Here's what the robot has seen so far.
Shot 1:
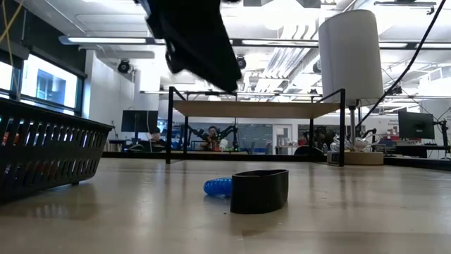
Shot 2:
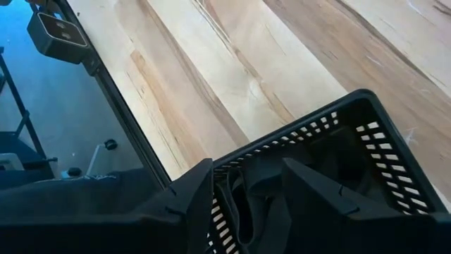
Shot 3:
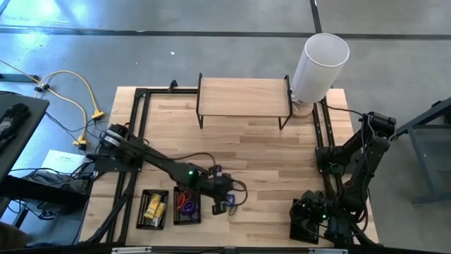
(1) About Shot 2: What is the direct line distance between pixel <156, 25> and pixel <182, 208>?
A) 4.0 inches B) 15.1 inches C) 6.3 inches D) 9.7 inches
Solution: D
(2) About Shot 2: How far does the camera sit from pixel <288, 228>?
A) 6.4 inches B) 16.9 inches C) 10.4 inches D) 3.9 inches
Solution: A
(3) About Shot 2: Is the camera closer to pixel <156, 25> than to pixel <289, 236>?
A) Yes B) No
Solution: B
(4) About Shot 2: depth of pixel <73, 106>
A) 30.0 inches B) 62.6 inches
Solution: B
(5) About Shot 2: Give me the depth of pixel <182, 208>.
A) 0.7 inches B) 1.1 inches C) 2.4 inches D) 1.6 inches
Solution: C
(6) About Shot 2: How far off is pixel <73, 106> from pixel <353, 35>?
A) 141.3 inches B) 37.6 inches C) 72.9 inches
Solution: C
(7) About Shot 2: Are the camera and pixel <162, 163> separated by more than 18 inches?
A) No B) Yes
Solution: A
